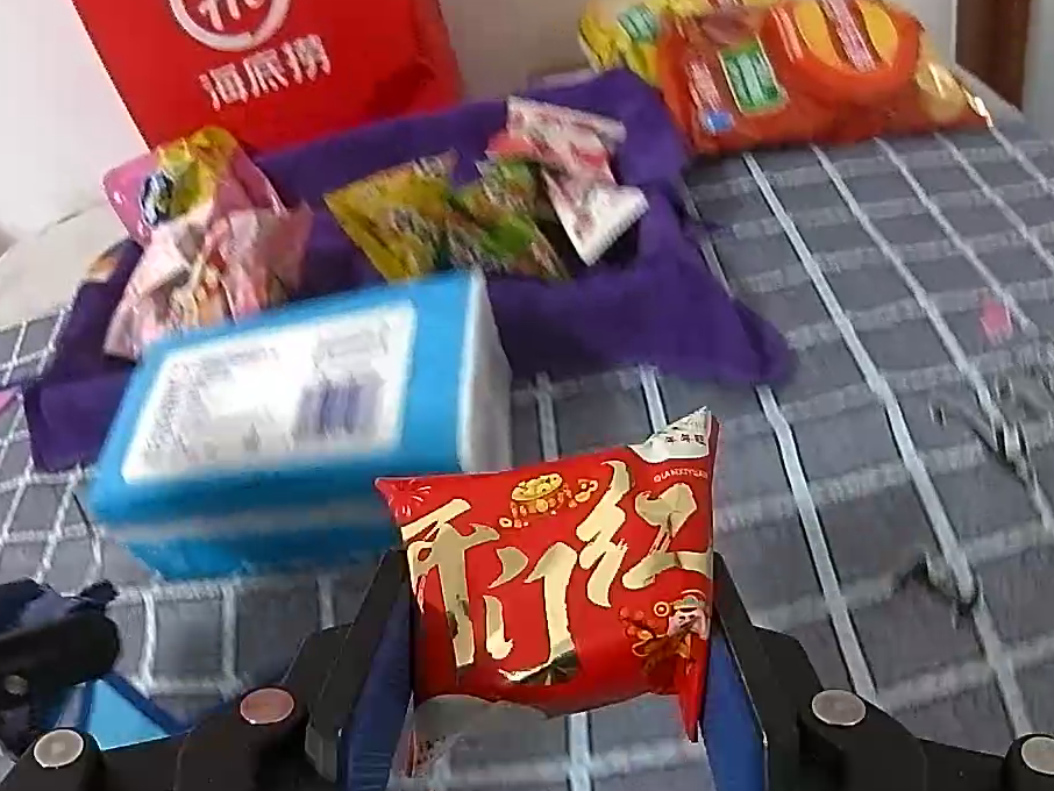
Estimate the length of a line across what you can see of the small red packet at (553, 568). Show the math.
Physical size ~ 4.6 cm
Opposite edges: (409, 562), (711, 575)
Size in pixels = sqrt((711 - 409)**2 + (575 - 562)**2) = 302 px
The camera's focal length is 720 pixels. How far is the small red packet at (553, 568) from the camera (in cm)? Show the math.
Depth = focal length * physical size / size in pixels = 720 * 4.6 / 302 = 11.0 cm
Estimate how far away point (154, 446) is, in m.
0.235
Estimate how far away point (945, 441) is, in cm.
23.3
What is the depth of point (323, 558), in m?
0.247
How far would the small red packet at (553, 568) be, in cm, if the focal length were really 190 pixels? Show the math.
Depth = focal length * physical size / size in pixels = 190 * 4.6 / 302 = 2.9 cm
